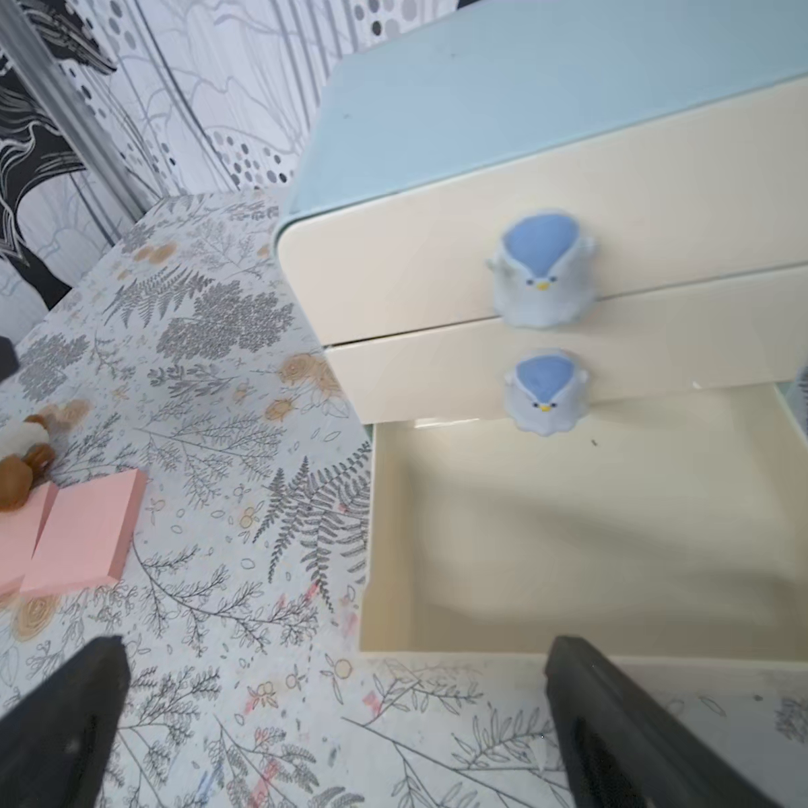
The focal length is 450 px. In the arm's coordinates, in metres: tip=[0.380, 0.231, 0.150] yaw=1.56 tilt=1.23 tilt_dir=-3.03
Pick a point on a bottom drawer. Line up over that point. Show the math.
Bottom drawer: pixel (607, 533)
Where the gripper would land: (446, 758)
Offset right in the picture ≈ 0.088 m
Offset up in the picture ≈ 0.077 m
Picture right, in the arm's axes = (cos(yaw), sin(yaw)) = (cos(1.56), sin(1.56)) = (0.011, 1.000)
Picture up, in the arm's axes = (-sin(yaw), cos(yaw)) = (-1.000, 0.011)
Move = offset right × picture right + offset up × picture up = 0.088 × (0.011, 1.000) + 0.077 × (-1.000, 0.011) = (-0.076, 0.089) m
Target = tip + move = (0.380, 0.231) + (-0.076, 0.089) = (0.304, 0.320) m
Distance to move = √((-0.076)² + 0.089²) = 0.117 m
Lined up already (within 0.02 m)? 0.117 ≥ 0.02, so no
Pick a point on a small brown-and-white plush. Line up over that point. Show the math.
Small brown-and-white plush: pixel (11, 469)
Where the gripper would land: (446, 758)
Offset right in the picture ≈ -0.324 m
Offset up in the picture ≈ 0.188 m
Picture right, in the arm's axes = (cos(yaw), sin(yaw)) = (cos(1.56), sin(1.56)) = (0.011, 1.000)
Picture up, in the arm's axes = (-sin(yaw), cos(yaw)) = (-1.000, 0.011)
Move = offset right × picture right + offset up × picture up = -0.324 × (0.011, 1.000) + 0.188 × (-1.000, 0.011) = (-0.192, -0.322) m
Target = tip + move = (0.380, 0.231) + (-0.192, -0.322) = (0.188, -0.091) m
Distance to move = √((-0.192)² + (-0.322)²) = 0.375 m
Lined up already (within 0.02 m)? 0.375 ≥ 0.02, so no
